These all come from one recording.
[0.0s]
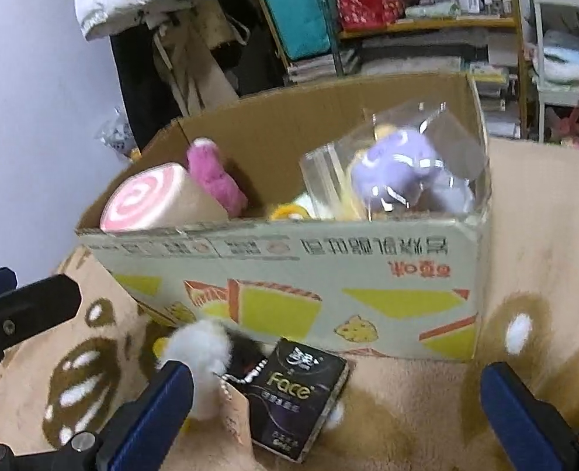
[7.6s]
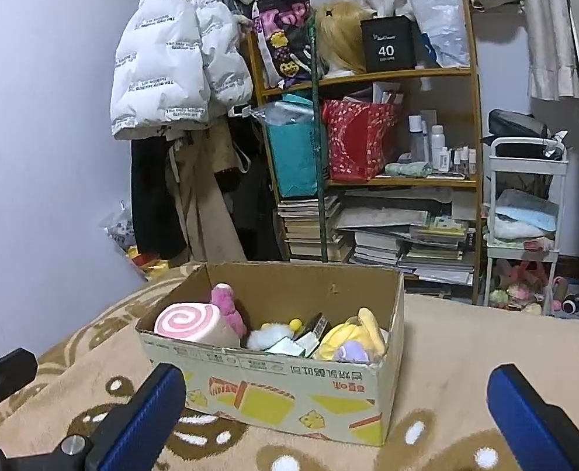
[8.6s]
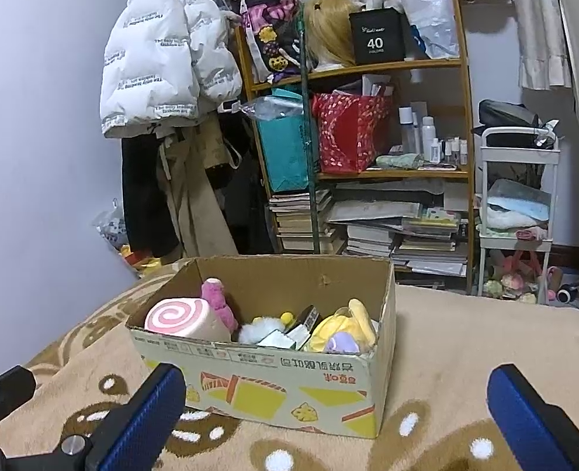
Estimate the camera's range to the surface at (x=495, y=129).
698 millimetres
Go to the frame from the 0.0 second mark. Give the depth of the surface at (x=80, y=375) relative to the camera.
280 millimetres
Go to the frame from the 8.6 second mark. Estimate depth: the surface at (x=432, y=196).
1083 millimetres
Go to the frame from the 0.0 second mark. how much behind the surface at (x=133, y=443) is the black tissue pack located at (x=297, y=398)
112 millimetres
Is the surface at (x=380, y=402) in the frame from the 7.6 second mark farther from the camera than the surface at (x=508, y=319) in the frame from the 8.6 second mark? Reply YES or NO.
NO
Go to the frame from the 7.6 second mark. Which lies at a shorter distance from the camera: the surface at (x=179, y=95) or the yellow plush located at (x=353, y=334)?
The yellow plush located at (x=353, y=334)
